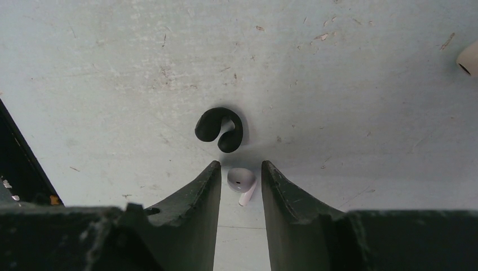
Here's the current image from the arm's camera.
A person faces the camera. To push the white earbud at (241,177) toward the beige earbud at (467,60), which way should they slide it, their right or left? -> left
Cropping steadily from the right border, which object starts losing pixels first: the white earbud at (241,177) or the beige earbud at (467,60)? -> the beige earbud
Sorting the white earbud at (241,177) and the beige earbud at (467,60) by pixel row counted from the top, largest first, which ends up first in the list: the beige earbud at (467,60) or the white earbud at (241,177)? -> the white earbud
With image rows numbered from the top starting at zero, is the row number of the beige earbud at (467,60) smaller than that of the white earbud at (241,177)? -> yes
